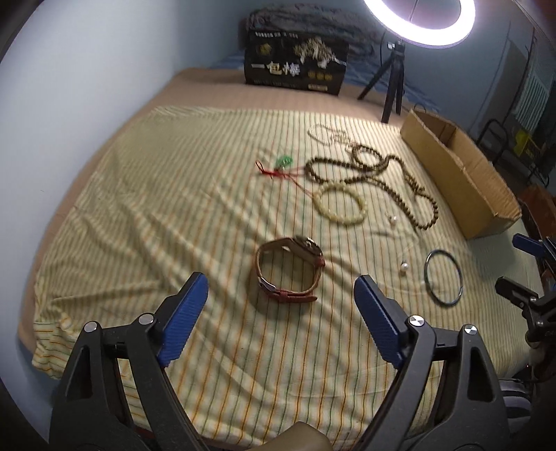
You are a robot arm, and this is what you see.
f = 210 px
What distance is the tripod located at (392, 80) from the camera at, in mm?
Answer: about 339 mm
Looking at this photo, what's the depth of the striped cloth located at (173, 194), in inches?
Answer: about 9 in
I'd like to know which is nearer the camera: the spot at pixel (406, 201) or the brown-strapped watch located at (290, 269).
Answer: the brown-strapped watch located at (290, 269)
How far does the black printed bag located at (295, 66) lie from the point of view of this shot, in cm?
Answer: about 40 cm
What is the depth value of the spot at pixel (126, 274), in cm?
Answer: about 16 cm
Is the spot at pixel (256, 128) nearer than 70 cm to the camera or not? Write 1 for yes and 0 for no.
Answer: 1
